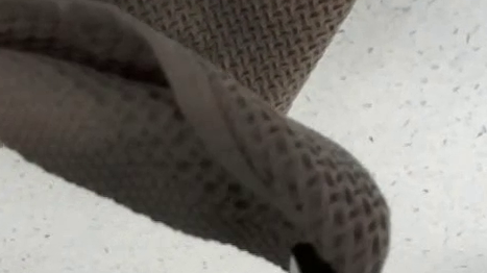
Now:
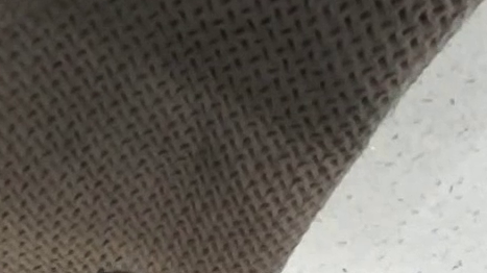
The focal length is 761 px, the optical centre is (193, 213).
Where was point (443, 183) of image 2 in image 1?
[460, 32]
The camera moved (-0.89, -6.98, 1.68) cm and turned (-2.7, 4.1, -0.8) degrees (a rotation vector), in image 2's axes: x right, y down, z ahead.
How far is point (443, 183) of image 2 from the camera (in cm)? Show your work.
Match in image 1: (460, 32)
Lens distortion: small
Without the rotation = (460, 32) rotated by (2.7, -4.1, 0.8) degrees = (406, 2)
Disparity in y = 2 - 183 = -181 px
Pixels from centre = 2 - 213 = -211 px
Depth = (focal length * move down - pixels from centre * move ahead) / disparity = (761 * (-6.98) - (-211) * 1.68) / (-181) = (-5311.78 - (-354.48)) / (-181) = -4957.3 / (-181) = 27.4 cm
